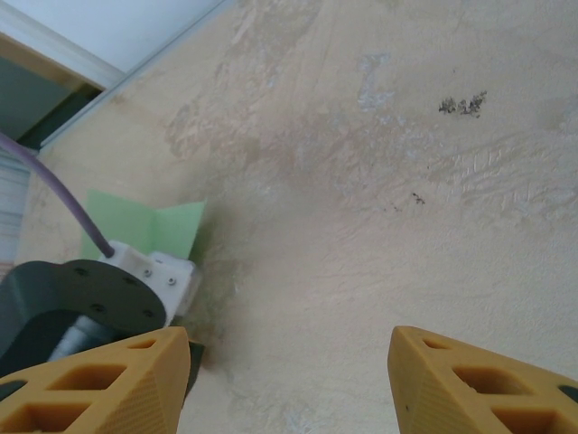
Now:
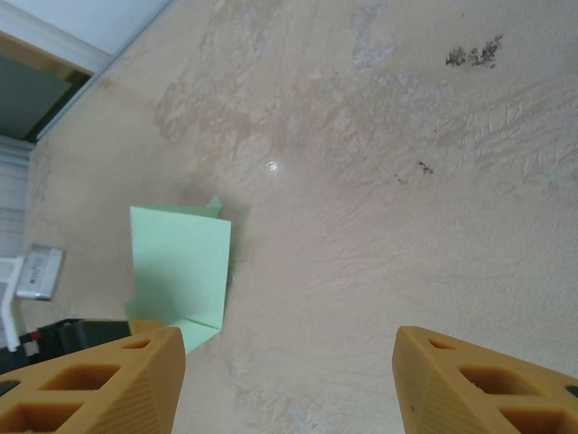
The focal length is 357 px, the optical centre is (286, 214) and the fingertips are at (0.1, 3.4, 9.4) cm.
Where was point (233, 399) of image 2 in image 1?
[230, 404]
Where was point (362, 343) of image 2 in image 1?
[355, 352]
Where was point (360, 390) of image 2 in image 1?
[352, 396]
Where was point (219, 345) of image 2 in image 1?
[218, 353]
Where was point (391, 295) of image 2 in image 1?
[384, 309]
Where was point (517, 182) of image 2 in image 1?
[495, 215]
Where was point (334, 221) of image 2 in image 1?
[335, 241]
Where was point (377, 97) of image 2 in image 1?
[378, 134]
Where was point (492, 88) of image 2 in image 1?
[477, 134]
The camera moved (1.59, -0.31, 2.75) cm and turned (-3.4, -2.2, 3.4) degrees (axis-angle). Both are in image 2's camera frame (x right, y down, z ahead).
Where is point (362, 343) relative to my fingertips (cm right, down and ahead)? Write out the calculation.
Same point in image 1: (355, 352)
Lens distortion: small
Without the rotation = (355, 352) rotated by (3.4, 2.2, -3.4) degrees = (375, 325)
Disparity in y = 325 - 343 = -18 px
Pixels from centre = 325 - 214 = 111 px
Depth = (focal length * move down - pixels from centre * move ahead) / disparity = (357 * (-0.31) - 111 * 2.75) / (-18) = (-110.67 - 305.25) / (-18) = -415.92 / (-18) = 23.1 cm
Right of the camera = (x - centre x) * depth / focal length = (362 - 286) * 23.1 / 357 = 4.9 cm
Down from the camera = (y - centre y) * depth / focal length = (343 - 214) * 23.1 / 357 = 8.3 cm
Offset = (right, down, depth) - fingertips = (4.9, 8.3, 23.1) - (0.1, 3.4, 9.4) = (4.8, 4.9, 13.7) cm
Between the fingers? no
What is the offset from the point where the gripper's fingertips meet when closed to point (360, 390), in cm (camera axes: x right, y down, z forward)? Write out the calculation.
Same point in image 1: (352, 396)
Lens distortion: small
Without the rotation = (352, 396) rotated by (3.4, 2.2, -3.4) degrees = (374, 367)
Disparity in y = 367 - 390 = -23 px
Pixels from centre = 367 - 214 = 153 px
Depth = (focal length * move down - pixels from centre * move ahead) / disparity = (357 * (-0.31) - 153 * 2.75) / (-23) = (-110.67 - 420.75) / (-23) = -531.42 / (-23) = 23.1 cm
Right of the camera = (x - centre x) * depth / focal length = (360 - 286) * 23.1 / 357 = 4.8 cm
Down from the camera = (y - centre y) * depth / focal length = (390 - 214) * 23.1 / 357 = 11.4 cm
Offset = (right, down, depth) - fingertips = (4.8, 11.4, 23.1) - (0.1, 3.4, 9.4) = (4.7, 8.0, 13.7) cm
Between the fingers? no
